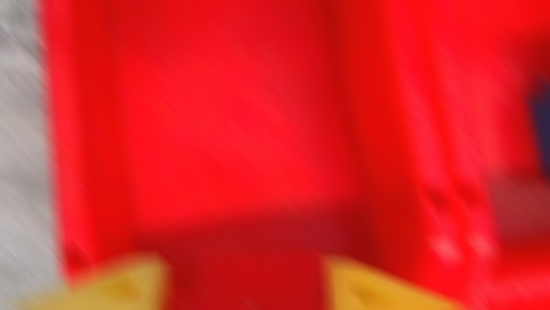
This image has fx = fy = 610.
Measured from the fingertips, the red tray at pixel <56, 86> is 11.5 centimetres away.
